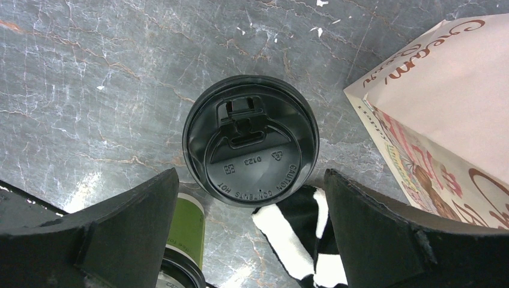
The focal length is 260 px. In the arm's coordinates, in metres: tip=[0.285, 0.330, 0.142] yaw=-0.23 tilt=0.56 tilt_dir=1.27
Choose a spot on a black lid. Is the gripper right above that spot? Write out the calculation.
Black lid: pixel (251, 139)
Spot straight below the gripper: (249, 165)
Error right in the picture ~ 0.001 m
Error up in the picture ~ 0.018 m
Picture right, in the arm's axes = (cos(yaw), sin(yaw)) = (cos(-0.23), sin(-0.23)) = (0.974, -0.228)
Picture up, in the arm's axes = (-sin(yaw), cos(yaw)) = (0.228, 0.974)
Move = error right * picture right + error up * picture up = 0.001 * (0.974, -0.228) + 0.018 * (0.228, 0.974) = (0.005, 0.017) m
Goal = tip + move = (0.285, 0.330) + (0.005, 0.017) = (0.290, 0.347) m
Distance to move = sqrt(0.005**2 + 0.017**2) = 0.018 m
Lined up (within 0.02 m)? 0.018 < 0.02, so yes
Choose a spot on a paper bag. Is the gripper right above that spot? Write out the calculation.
Paper bag: pixel (430, 99)
Spot straight below the gripper: (249, 165)
Error right in the picture ~ 0.113 m
Error up in the picture ~ 0.039 m
Picture right, in the arm's axes = (cos(yaw), sin(yaw)) = (cos(-0.23), sin(-0.23)) = (0.974, -0.228)
Picture up, in the arm's axes = (-sin(yaw), cos(yaw)) = (0.228, 0.974)
Move = error right * picture right + error up * picture up = 0.113 * (0.974, -0.228) + 0.039 * (0.228, 0.974) = (0.119, 0.012) m
Goal = tip + move = (0.285, 0.330) + (0.119, 0.012) = (0.404, 0.342) m
Distance to move = sqrt(0.119**2 + 0.012**2) = 0.120 m
Lined up (within 0.02 m)? 0.120 >= 0.02, so no
